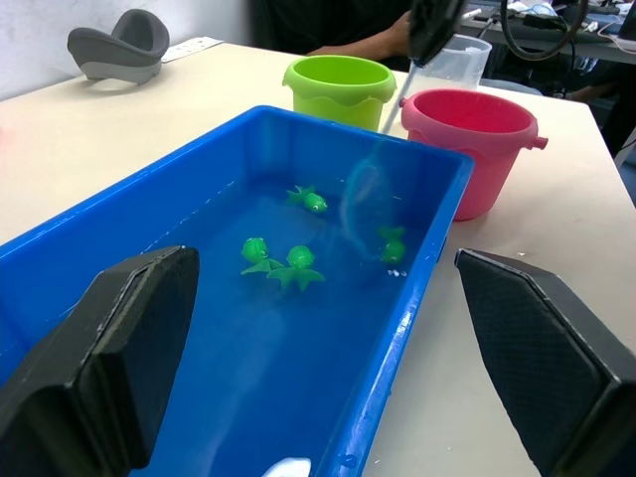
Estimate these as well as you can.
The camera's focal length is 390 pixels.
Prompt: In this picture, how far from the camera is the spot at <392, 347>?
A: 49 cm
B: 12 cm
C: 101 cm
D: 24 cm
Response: B

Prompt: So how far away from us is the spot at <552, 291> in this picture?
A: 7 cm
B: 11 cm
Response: A

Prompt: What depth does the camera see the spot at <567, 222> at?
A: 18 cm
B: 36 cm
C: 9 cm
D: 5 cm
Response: B

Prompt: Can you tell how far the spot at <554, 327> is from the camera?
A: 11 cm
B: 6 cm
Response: B

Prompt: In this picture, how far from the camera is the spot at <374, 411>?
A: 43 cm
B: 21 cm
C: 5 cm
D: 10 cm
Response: D

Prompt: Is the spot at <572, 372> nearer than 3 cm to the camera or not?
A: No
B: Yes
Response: A

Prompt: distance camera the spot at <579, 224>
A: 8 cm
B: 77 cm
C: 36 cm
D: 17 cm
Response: C

